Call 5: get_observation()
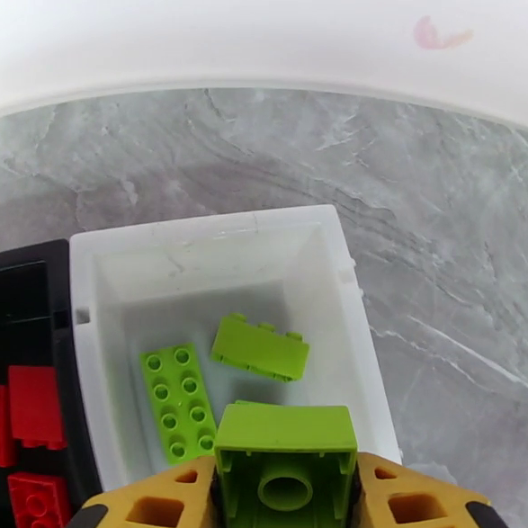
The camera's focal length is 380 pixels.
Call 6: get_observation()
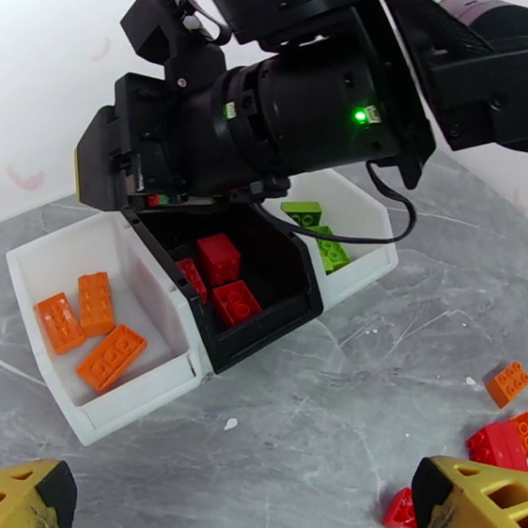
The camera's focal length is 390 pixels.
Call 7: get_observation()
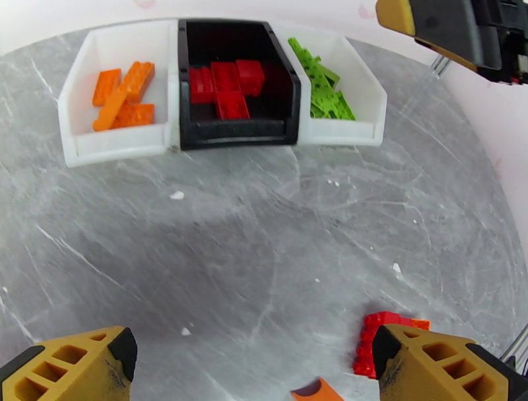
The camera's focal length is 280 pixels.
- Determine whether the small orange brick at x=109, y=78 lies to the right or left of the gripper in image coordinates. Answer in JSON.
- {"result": "left"}
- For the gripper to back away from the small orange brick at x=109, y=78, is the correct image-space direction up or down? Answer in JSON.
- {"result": "down"}
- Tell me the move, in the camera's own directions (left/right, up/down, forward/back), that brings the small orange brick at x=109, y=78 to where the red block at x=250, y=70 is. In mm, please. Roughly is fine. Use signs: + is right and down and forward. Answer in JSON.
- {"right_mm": 186, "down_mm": -3, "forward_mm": 22}
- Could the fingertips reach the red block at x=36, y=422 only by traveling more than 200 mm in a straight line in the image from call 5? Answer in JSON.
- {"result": false}
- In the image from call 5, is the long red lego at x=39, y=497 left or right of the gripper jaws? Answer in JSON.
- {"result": "left"}
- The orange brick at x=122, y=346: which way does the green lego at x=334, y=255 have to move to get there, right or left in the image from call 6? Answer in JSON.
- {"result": "left"}
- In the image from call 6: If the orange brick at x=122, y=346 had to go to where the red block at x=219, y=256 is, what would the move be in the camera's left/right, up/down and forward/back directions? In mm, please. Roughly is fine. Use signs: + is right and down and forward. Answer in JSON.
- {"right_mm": 84, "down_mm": -83, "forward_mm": 52}
